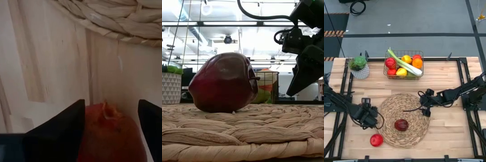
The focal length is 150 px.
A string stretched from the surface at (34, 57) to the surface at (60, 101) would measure 6.3 cm.
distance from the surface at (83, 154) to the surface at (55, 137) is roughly 4.4 cm
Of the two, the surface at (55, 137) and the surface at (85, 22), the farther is the surface at (85, 22).
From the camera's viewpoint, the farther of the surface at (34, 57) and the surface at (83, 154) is the surface at (34, 57).
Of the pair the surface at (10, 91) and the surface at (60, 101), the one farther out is the surface at (10, 91).
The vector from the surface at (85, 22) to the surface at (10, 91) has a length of 15.6 cm.
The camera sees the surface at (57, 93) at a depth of 18.9 cm.
